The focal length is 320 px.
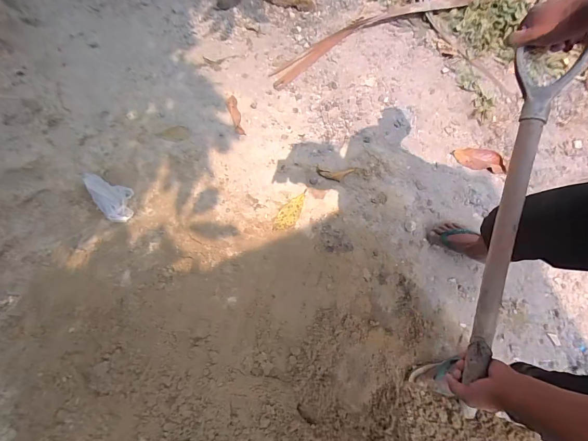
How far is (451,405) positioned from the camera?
57.8cm

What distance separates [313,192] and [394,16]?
0.95 meters

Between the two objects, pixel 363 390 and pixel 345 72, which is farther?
pixel 345 72

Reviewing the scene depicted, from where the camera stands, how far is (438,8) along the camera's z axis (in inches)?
59.69

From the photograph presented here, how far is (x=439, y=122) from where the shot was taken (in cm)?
132.1

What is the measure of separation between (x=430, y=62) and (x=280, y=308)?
49.01 inches

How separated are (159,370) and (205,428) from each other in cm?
20.2

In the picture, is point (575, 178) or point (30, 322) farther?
point (575, 178)

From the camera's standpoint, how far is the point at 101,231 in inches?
42.42

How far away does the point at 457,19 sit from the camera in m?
1.50

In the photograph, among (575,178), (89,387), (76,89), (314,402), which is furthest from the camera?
(76,89)

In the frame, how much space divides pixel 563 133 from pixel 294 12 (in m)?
1.30

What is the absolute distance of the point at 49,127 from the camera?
130.0 cm

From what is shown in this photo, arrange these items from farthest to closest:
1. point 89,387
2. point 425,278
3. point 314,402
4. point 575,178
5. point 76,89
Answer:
point 76,89 → point 575,178 → point 425,278 → point 314,402 → point 89,387

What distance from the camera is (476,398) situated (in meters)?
0.53

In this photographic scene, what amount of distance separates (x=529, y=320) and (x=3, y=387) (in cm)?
155.3

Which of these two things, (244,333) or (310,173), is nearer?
(244,333)

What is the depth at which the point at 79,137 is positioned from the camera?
1.28 metres

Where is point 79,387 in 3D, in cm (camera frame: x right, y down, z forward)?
(-56.4, 43.8, 83.1)

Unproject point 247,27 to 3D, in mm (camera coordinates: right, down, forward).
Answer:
(-226, -931, 1524)

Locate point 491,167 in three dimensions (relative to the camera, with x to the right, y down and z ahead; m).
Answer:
(0.790, -0.211, 1.263)

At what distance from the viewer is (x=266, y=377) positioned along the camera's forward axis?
0.97 m

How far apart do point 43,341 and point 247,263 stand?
60.3cm
